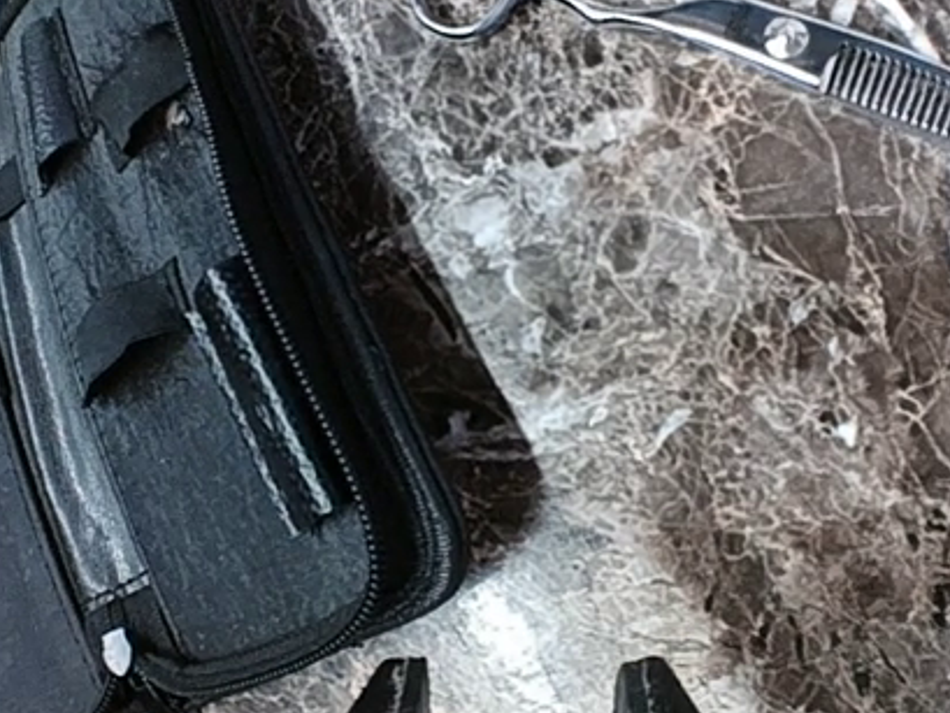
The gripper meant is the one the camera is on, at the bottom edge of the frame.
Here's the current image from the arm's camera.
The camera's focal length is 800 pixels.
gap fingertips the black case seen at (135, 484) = 12.1 cm
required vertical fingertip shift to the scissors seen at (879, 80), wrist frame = 6.5 cm up
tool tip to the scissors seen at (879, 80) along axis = 7.2 cm
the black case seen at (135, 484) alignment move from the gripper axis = 9.2 cm to the left, 2.8 cm down
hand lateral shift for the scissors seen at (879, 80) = 6.4 cm to the right
